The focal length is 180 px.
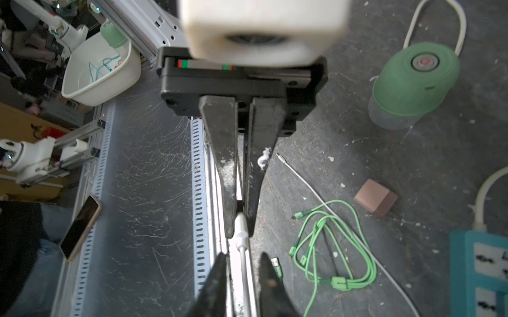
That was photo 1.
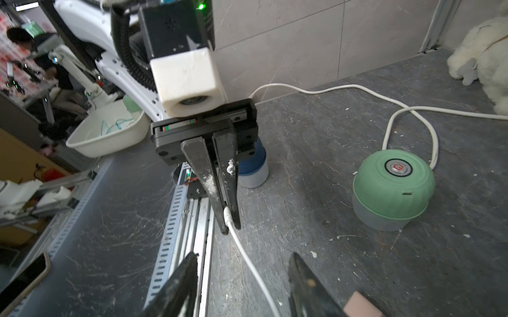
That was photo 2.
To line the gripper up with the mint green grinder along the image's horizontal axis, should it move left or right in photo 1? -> right
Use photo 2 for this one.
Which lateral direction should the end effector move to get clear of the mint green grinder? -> left
